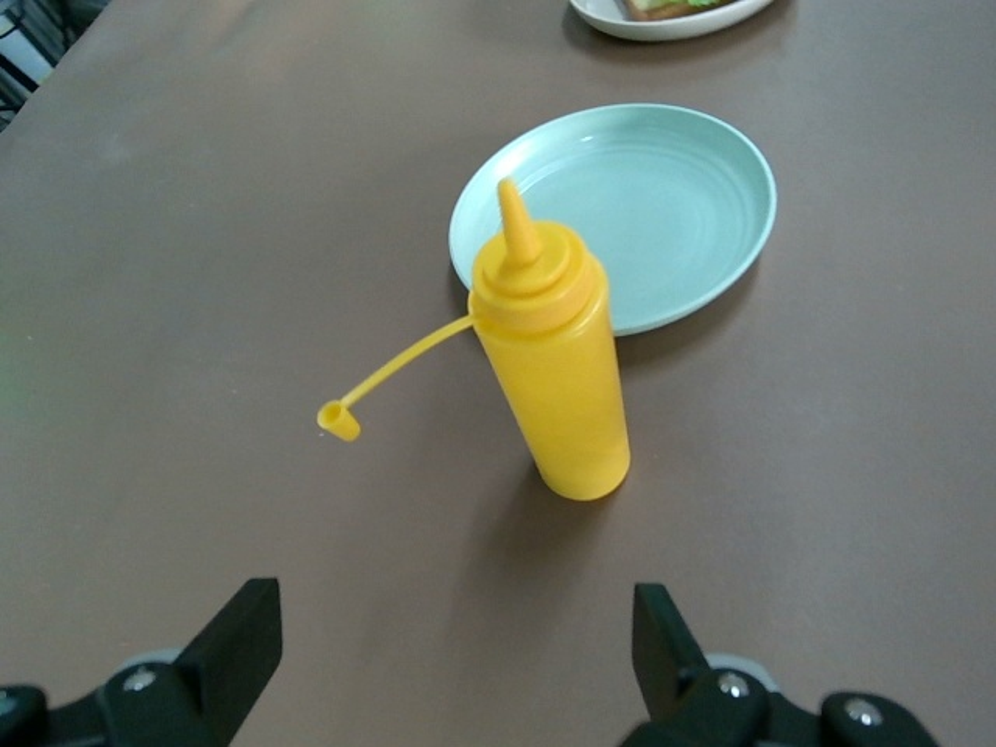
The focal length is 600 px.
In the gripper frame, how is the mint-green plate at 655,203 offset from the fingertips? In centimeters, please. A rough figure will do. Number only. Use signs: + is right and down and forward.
11, -14, 24
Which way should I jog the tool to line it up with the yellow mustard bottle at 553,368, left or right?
right
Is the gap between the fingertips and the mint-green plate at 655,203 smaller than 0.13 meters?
Nope.
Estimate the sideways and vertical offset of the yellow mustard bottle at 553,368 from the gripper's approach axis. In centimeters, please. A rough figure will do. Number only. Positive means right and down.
3, -6
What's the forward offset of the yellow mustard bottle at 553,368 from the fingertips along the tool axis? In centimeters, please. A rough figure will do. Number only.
4
